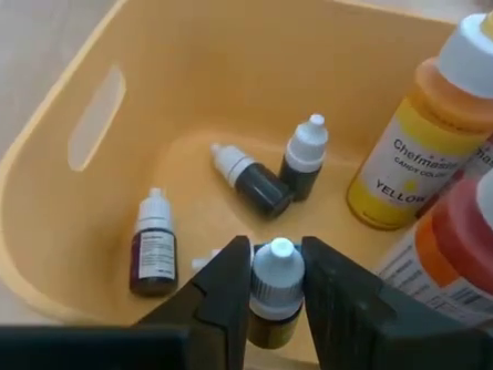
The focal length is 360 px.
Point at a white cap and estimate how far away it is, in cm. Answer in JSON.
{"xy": [305, 153], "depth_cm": 15.8}
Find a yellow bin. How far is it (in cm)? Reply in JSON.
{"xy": [221, 70], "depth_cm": 17.6}
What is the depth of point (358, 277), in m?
0.078
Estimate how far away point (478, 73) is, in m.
0.113
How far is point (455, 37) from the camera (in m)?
0.117
